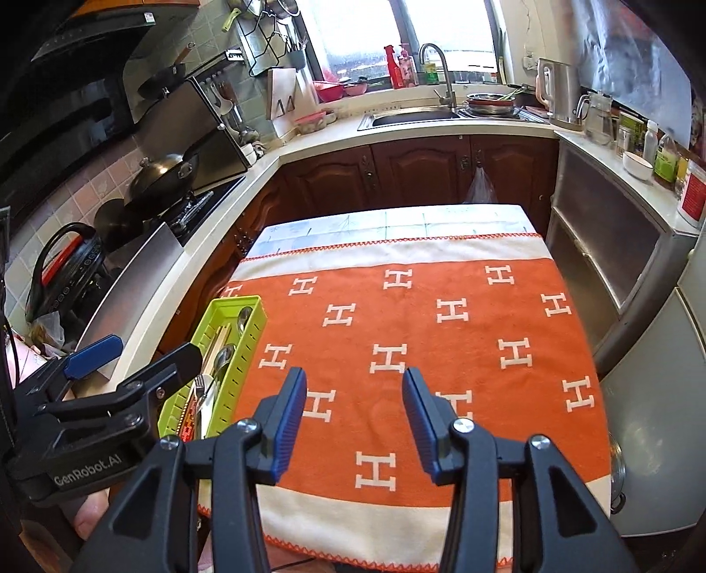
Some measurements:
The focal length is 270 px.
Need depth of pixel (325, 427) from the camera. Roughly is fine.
approximately 0.31m

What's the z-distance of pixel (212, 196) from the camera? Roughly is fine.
approximately 0.76m

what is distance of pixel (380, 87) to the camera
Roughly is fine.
approximately 1.10m

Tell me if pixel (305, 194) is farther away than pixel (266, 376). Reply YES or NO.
YES

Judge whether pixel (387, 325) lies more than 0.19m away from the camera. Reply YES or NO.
YES

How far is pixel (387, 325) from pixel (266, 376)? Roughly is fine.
approximately 0.19m

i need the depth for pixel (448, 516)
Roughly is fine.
approximately 0.20m

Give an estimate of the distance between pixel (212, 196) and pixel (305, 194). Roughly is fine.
approximately 0.38m

